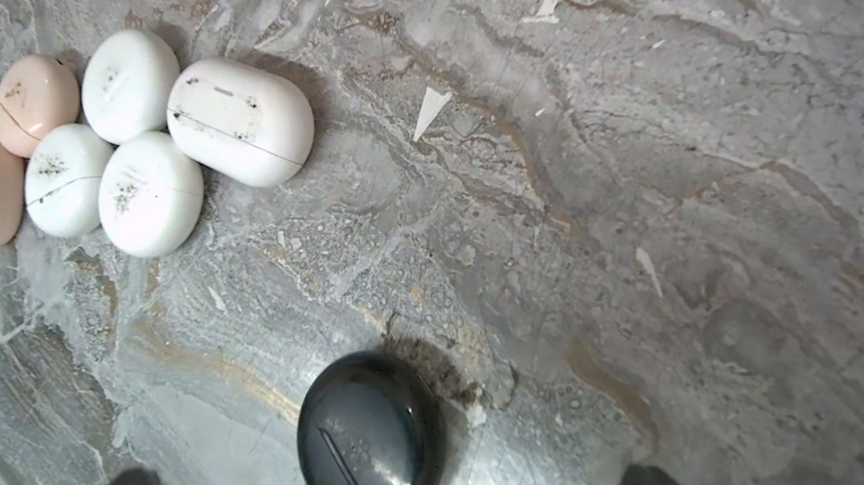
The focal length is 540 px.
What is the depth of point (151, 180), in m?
0.215
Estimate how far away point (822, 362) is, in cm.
13.2
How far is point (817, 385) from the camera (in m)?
0.132
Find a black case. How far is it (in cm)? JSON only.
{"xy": [370, 442], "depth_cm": 16.0}
